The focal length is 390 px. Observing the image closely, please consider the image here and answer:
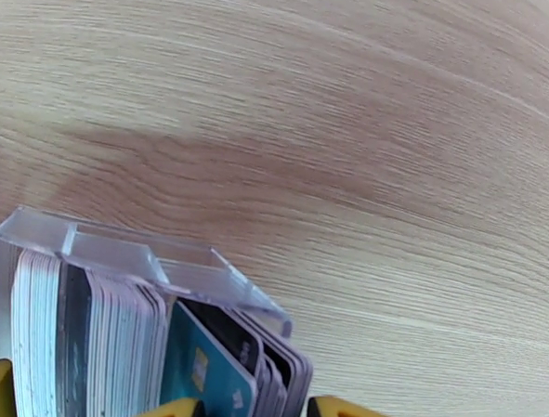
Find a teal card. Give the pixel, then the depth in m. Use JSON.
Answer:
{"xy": [207, 384], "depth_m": 0.088}

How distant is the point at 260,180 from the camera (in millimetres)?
156

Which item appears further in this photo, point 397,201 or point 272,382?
point 397,201

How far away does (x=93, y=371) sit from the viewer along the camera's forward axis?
0.292ft

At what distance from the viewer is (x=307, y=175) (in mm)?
158

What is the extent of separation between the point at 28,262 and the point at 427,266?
0.158 meters

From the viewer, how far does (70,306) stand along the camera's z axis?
0.095 m

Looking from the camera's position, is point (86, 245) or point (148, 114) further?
point (148, 114)

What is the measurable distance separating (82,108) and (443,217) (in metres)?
0.165

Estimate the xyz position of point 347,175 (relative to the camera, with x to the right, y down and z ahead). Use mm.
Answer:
(30, -14, 160)

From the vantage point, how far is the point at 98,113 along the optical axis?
0.147m

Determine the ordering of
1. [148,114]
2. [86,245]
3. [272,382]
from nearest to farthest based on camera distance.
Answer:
1. [272,382]
2. [86,245]
3. [148,114]

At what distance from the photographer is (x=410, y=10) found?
0.515 feet

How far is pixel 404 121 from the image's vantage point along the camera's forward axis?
16.1 cm

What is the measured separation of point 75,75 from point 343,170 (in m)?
0.121

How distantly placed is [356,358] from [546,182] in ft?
0.456

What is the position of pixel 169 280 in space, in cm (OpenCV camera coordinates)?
(-2.9, 2.0, 10.6)

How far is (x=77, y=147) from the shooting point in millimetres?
147
